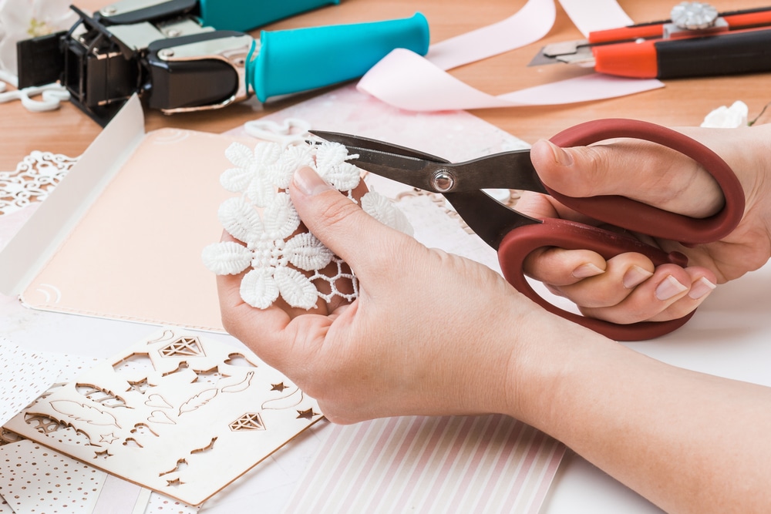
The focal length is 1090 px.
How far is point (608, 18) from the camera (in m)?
0.76
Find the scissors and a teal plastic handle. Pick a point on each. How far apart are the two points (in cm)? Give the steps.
Scissors: pixel (553, 230), depth: about 45.8 cm
Teal plastic handle: pixel (328, 54), depth: about 69.1 cm
Offset across the image: about 15.9 cm
Depth offset = 69.1 - 45.8 = 23.3 cm
Straight-line distance = sqrt(offset across the image^2 + depth offset^2) = sqrt(15.9^2 + 23.3^2) = 28.2 cm
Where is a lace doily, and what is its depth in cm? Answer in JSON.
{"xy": [281, 223], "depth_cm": 43.6}
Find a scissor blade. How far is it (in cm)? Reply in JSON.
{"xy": [432, 165], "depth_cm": 45.5}
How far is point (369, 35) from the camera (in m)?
0.71
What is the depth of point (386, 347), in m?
0.41
